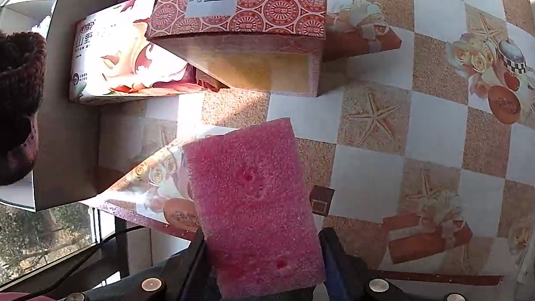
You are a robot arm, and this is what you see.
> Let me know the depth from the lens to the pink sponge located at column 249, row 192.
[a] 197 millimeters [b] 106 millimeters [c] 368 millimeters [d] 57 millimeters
b
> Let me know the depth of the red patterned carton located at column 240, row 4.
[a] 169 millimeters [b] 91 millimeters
b
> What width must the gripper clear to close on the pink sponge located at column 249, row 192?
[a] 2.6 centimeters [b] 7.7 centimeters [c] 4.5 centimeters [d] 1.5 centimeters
c
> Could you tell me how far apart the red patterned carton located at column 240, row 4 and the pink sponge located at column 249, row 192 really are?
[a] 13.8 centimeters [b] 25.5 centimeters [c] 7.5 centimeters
c
